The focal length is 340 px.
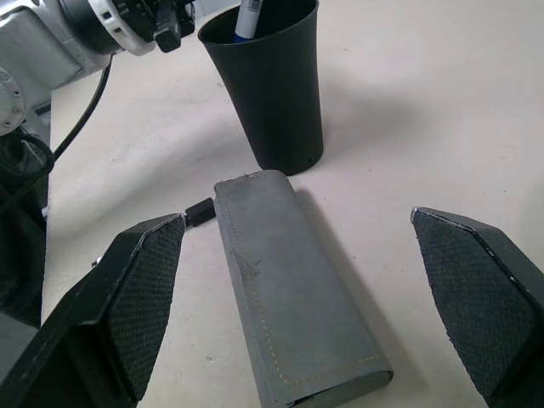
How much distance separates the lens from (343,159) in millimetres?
270

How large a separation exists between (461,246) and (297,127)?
0.178 m

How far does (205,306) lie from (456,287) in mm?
169

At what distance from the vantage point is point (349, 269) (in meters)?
0.201

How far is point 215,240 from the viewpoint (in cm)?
25.4

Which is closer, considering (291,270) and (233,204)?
(291,270)

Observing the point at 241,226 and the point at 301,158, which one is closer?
the point at 241,226

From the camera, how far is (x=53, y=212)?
1.093 ft

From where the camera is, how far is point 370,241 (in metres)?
0.209

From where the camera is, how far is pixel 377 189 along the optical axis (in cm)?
23.7

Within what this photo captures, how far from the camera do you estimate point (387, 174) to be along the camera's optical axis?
245 mm

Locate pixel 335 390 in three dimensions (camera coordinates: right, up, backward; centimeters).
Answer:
(2.7, -7.5, -13.4)

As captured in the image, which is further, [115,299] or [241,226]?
[241,226]

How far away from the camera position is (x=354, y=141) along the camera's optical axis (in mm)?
283

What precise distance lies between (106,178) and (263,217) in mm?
226

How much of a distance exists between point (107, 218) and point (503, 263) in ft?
0.998

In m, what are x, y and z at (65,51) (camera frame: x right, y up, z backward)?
(-0.134, 0.102, -0.221)

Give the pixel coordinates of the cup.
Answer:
(270, 85)
